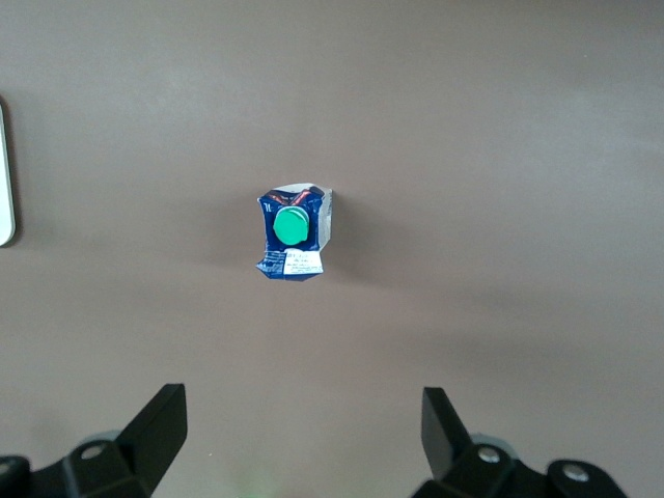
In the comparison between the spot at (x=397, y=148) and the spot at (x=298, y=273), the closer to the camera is the spot at (x=298, y=273).
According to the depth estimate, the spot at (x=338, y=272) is 22.4 inches from the camera.
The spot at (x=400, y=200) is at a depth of 21.5 inches.
